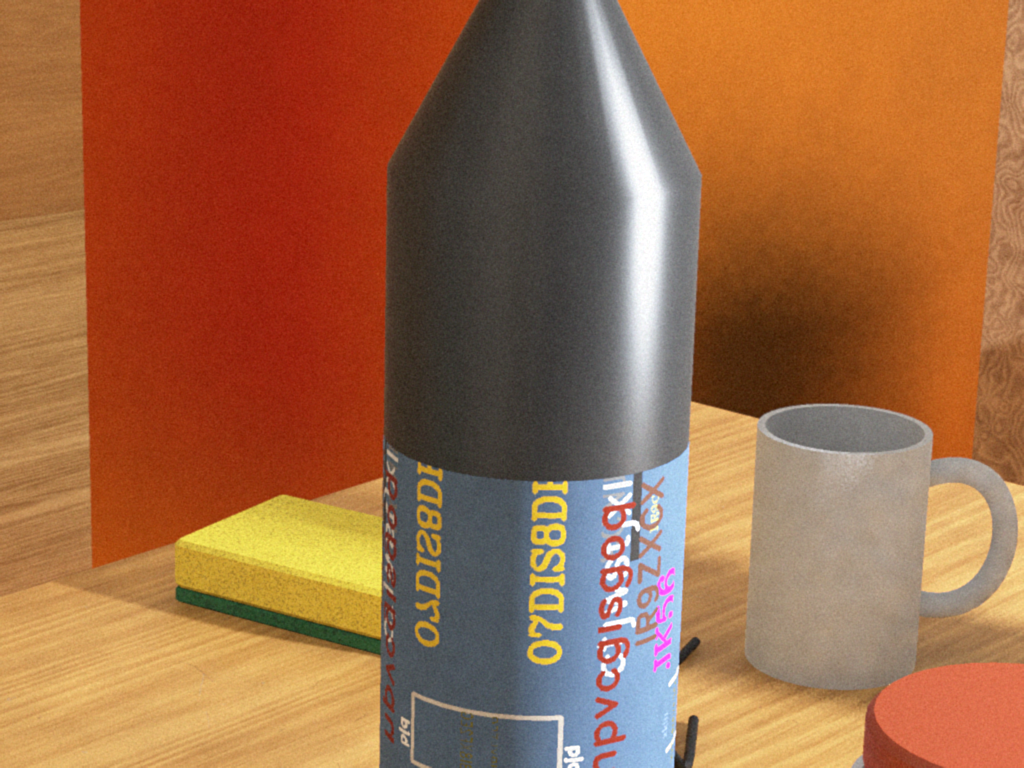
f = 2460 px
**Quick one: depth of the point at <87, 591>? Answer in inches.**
39.8 inches.

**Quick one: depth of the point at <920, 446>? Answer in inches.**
36.1 inches.

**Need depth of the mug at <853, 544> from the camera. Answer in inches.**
36.0 inches.

